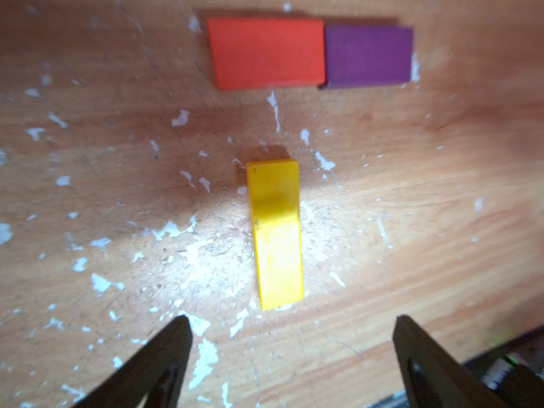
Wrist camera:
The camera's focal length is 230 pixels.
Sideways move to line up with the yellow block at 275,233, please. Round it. Left: 1 centimeter
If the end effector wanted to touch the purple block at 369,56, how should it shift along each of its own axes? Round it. Right: 5 centimeters, up: 10 centimeters and forward: 9 centimeters
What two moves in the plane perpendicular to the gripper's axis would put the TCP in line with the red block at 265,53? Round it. Left: 1 centimeter and up: 10 centimeters
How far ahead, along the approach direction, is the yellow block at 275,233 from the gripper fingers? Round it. Around 5 centimeters
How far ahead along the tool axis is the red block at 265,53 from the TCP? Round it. Around 7 centimeters
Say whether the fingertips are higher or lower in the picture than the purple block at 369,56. Lower
